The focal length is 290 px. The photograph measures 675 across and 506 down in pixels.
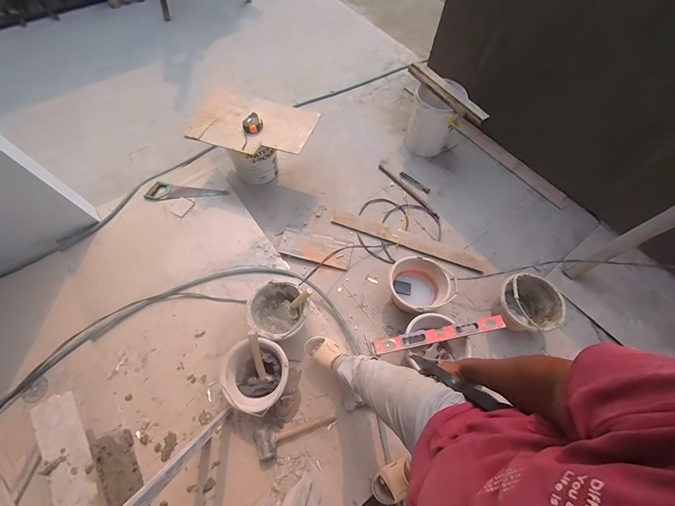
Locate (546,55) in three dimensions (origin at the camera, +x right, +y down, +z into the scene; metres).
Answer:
(1.013, -0.959, 1.397)

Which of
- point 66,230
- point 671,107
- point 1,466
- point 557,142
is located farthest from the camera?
point 557,142

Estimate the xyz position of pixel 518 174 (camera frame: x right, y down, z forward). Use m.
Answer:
(1.162, -0.505, 1.848)

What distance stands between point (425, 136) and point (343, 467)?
1742 millimetres

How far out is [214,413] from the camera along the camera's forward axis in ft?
3.828

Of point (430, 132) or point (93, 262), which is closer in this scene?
point (93, 262)

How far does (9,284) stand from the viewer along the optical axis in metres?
1.377

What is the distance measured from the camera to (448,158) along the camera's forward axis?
189.3 centimetres

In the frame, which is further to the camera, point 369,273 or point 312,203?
point 312,203

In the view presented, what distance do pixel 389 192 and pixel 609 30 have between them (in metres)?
1.066

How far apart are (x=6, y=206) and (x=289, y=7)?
6.952 ft

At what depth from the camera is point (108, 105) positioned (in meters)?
2.100

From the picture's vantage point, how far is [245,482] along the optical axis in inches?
42.06

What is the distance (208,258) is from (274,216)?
16.91 inches

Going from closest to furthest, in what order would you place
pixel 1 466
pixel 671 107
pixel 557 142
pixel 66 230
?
pixel 671 107 → pixel 1 466 → pixel 66 230 → pixel 557 142

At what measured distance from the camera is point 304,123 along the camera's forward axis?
151.5 cm

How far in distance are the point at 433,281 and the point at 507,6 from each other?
140.7 centimetres

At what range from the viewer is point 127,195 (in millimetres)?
1634

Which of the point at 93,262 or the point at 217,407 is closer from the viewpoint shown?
the point at 217,407

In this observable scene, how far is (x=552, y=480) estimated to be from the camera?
20.2 cm

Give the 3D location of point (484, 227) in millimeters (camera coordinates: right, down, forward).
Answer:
(833, -147, 1635)

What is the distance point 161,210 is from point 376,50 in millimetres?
1909

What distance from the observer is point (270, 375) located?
3.825ft
